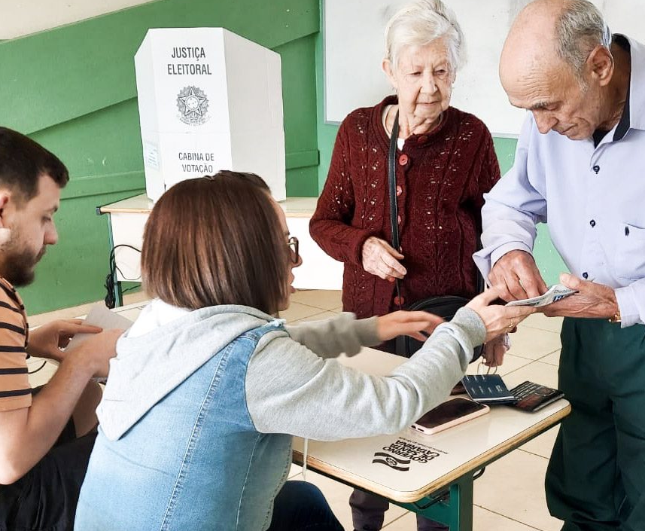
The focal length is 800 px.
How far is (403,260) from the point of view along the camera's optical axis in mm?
2045

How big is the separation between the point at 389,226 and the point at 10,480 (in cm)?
110

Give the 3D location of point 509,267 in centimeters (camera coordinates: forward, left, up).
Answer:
(171, -40, 0)

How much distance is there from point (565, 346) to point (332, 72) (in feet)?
13.6

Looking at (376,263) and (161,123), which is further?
(161,123)

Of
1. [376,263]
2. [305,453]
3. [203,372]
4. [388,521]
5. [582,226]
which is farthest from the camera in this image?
[388,521]

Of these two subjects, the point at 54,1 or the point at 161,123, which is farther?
the point at 54,1

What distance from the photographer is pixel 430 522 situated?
2213mm

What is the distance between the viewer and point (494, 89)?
15.5 feet

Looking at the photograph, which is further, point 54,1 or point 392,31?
point 54,1

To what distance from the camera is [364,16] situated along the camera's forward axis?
5.34 metres

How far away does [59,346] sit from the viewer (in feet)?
6.06

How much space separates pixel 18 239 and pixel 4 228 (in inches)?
1.6

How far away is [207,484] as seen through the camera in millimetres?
1149

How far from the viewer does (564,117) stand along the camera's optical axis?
4.92 ft

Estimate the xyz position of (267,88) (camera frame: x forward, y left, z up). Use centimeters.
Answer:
(362, 25, 80)

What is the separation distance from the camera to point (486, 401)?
1578 mm

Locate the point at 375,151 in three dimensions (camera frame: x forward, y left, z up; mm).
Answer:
(2065, -137, 293)

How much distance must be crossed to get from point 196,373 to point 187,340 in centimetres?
5

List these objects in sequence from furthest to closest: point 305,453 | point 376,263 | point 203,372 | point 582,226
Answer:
1. point 376,263
2. point 582,226
3. point 305,453
4. point 203,372

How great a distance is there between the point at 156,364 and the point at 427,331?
2.65 feet

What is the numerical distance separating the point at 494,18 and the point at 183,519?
13.5ft

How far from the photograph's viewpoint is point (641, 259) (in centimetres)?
157
